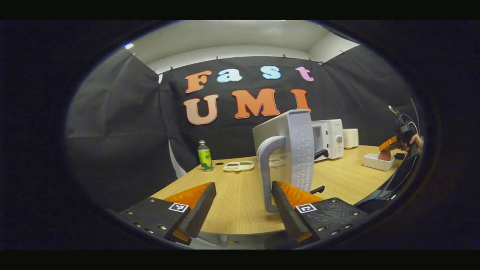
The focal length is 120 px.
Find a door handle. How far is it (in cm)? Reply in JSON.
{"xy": [267, 168], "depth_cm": 14.3}
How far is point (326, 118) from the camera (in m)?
0.783
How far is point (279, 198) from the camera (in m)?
0.105
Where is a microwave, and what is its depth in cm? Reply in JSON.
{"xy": [328, 138], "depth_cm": 45.6}
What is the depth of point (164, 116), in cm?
94.3
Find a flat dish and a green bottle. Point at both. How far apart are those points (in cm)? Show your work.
Flat dish: at (239, 166), depth ≈ 63.7 cm
Green bottle: at (204, 156), depth ≈ 58.8 cm
Gap across the image ≈ 18.8 cm
Depth gap = 63.7 − 58.8 = 4.9 cm
Total distance = √(gap across the image² + depth gap²) = √(18.8² + 4.9²) = 19.4 cm
